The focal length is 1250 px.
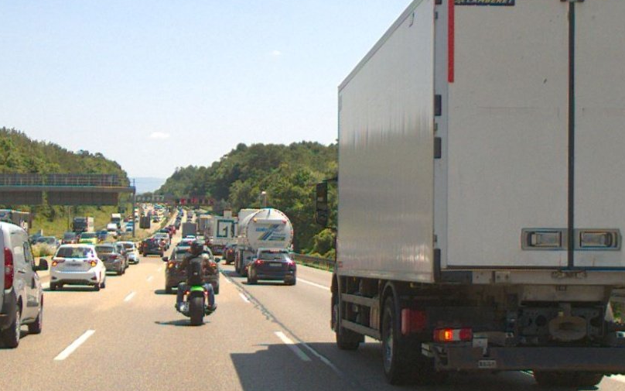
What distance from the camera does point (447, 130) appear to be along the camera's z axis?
1137 centimetres

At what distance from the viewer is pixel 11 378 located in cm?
1437

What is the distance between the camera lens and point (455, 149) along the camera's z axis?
1132 centimetres

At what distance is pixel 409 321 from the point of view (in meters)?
13.5

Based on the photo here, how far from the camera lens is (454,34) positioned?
37.6 feet

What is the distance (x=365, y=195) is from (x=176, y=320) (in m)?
10.5

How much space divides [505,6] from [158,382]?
5.68 metres

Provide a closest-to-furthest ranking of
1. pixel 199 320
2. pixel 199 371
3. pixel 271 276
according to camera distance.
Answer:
pixel 199 371 → pixel 199 320 → pixel 271 276

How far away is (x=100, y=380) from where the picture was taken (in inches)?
557

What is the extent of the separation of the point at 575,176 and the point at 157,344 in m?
9.79

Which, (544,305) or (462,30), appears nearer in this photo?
(462,30)

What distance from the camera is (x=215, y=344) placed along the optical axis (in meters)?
19.7

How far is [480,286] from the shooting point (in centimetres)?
1388

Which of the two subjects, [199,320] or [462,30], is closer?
[462,30]

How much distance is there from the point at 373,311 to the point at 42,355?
470 centimetres

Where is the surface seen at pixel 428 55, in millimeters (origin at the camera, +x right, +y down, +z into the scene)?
(1117, -1293, 12341)

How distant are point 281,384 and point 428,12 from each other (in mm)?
4376

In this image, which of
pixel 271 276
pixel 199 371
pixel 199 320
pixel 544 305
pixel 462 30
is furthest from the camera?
pixel 271 276

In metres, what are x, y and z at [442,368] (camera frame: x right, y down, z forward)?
(1.44, 1.82, 13.89)

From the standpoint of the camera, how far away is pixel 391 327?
47.9 ft

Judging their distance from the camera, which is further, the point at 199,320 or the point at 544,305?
the point at 199,320

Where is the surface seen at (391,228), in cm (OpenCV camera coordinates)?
(90, 35, 1426)

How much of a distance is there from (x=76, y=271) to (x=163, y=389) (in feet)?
90.2
